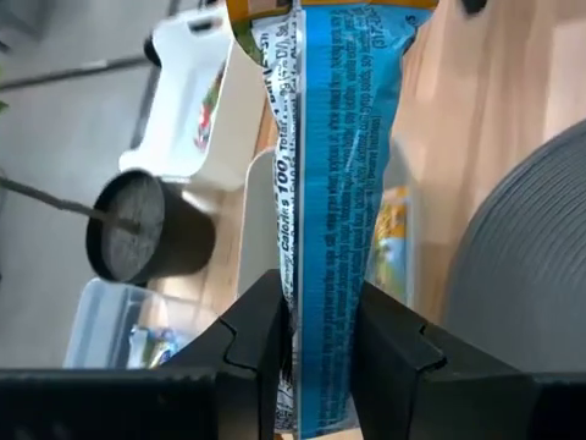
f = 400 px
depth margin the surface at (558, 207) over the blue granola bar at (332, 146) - 241 mm.
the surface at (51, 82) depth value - 2557 mm.
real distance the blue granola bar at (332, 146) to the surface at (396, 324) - 35 mm.
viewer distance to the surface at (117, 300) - 488 mm.
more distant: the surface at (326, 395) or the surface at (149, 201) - The surface at (149, 201).
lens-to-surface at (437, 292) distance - 339 mm.
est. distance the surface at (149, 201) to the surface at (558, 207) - 379 mm.
